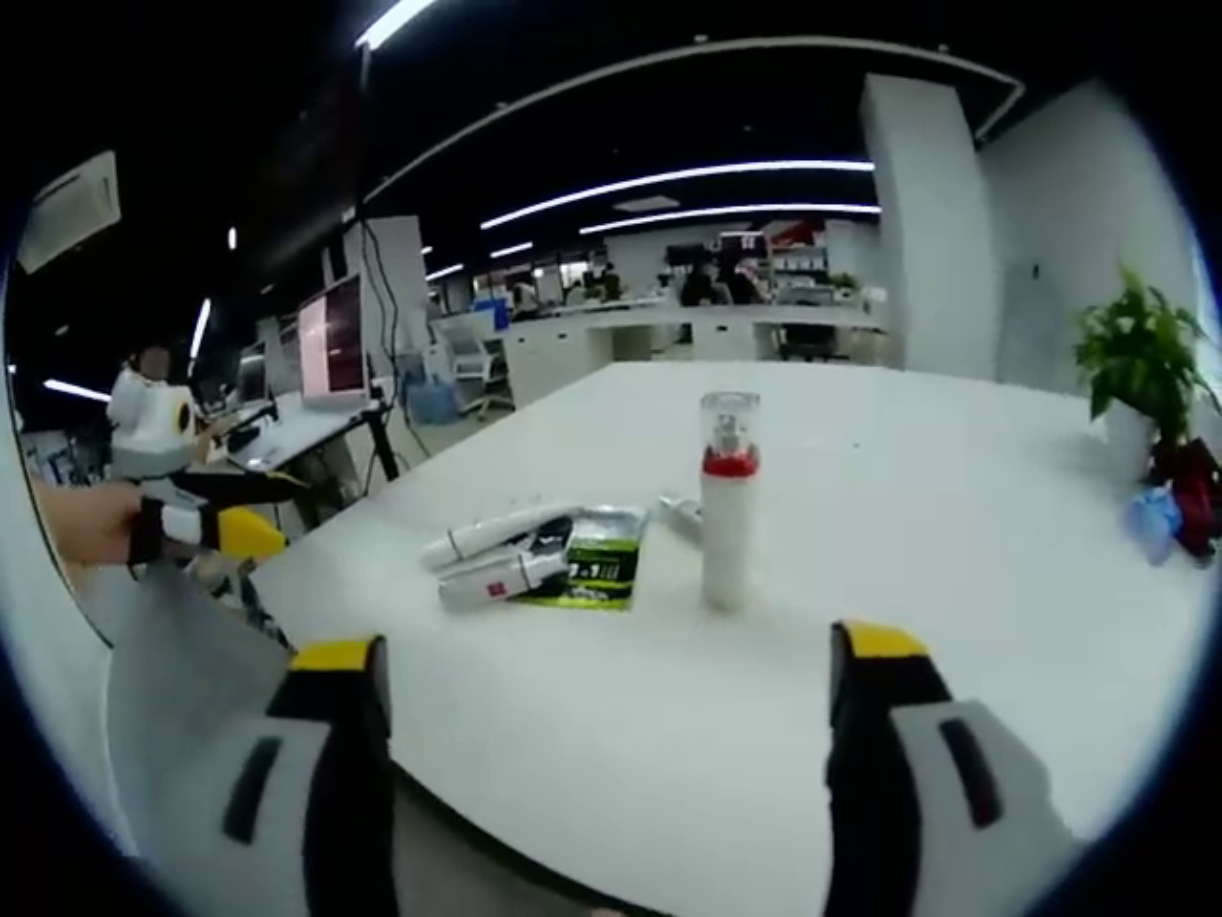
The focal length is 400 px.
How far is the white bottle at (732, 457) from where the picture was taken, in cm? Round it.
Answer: 25 cm.
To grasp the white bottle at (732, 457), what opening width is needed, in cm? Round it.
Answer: 4 cm.
